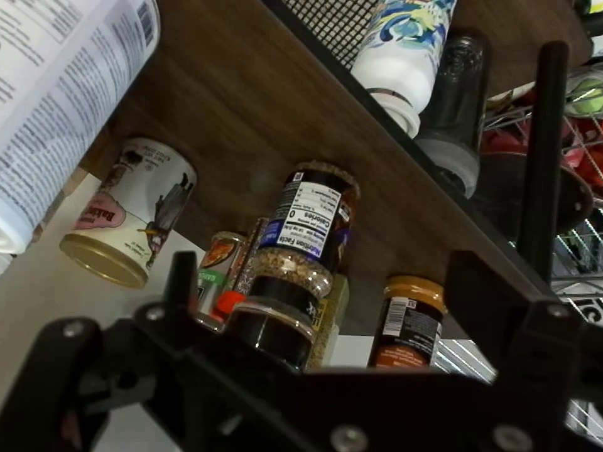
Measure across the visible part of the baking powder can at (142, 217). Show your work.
Real size: about 6.2 cm
Edge pixels: (98, 188), (168, 234)
Size in pixels = sqrt((168 - 98)^2 + (234 - 188)^2) = 84 px
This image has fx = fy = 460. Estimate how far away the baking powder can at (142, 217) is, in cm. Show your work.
Depth = focal length * real size / size in pixels = 460 * 6.2 / 84 = 34.0 cm
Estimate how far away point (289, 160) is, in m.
0.317
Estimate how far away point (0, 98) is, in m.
0.176
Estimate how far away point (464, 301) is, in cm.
14.8
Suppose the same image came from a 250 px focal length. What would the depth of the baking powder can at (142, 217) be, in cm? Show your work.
Depth = focal length * real size / size in pixels = 250 * 6.2 / 84 = 18.5 cm
